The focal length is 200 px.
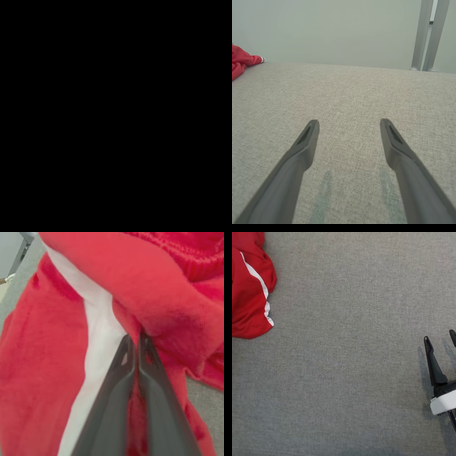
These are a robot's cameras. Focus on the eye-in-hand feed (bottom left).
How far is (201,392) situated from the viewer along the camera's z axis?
0.12 m

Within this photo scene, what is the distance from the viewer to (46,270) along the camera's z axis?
12.0 cm

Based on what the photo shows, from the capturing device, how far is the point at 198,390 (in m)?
0.12

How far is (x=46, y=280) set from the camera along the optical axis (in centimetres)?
12.1

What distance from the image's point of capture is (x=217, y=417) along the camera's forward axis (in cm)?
11.2

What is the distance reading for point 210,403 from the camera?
115mm
